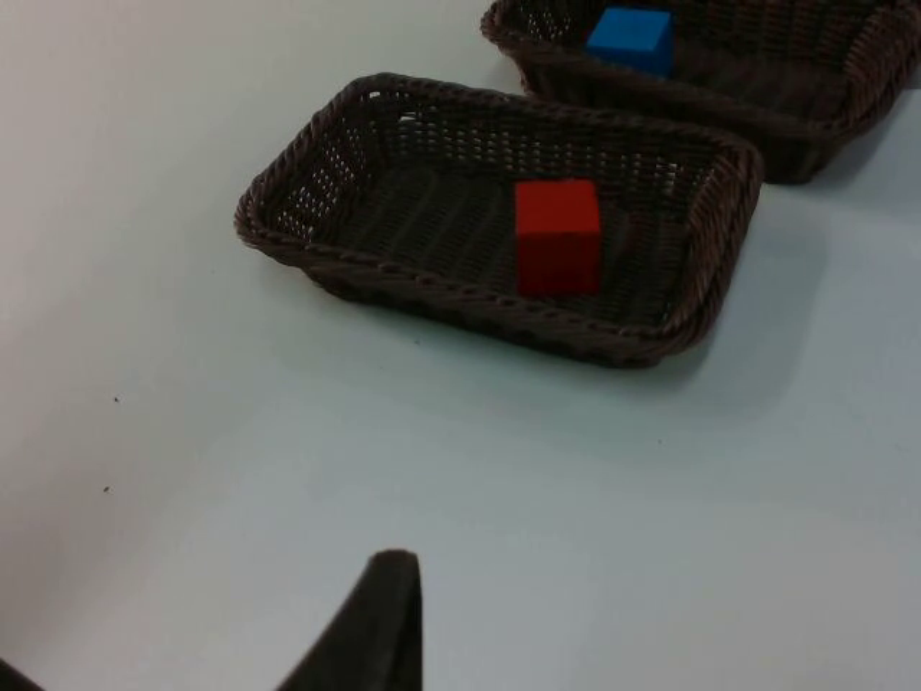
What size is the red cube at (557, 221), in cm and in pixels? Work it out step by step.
True span ≈ 6.9 cm
Edge pixels: (556, 180), (561, 295)
Span in the image = √((561 - 556)² + (295 - 180)²) = 115 px
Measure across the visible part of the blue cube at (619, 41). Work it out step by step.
True span ≈ 6.3 cm
Edge pixels: (587, 38), (673, 46)
Span in the image = √((673 - 587)² + (46 - 38)²) = 86 px
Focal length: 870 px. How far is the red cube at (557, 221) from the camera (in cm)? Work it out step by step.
Depth = focal length · true span / span in the image = 870 · 6.9 / 115 = 52.2 cm
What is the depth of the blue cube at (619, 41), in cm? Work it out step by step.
Depth = focal length · true span / span in the image = 870 · 6.3 / 86 = 63.7 cm
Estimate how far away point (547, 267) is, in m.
0.52
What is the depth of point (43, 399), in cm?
52.3
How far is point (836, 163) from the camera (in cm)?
62.1
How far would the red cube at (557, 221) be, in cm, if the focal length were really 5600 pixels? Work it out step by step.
Depth = focal length · true span / span in the image = 5600 · 6.9 / 115 = 336.0 cm
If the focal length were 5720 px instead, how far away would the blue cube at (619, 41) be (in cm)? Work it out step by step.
Depth = focal length · true span / span in the image = 5720 · 6.3 / 86 = 419.0 cm
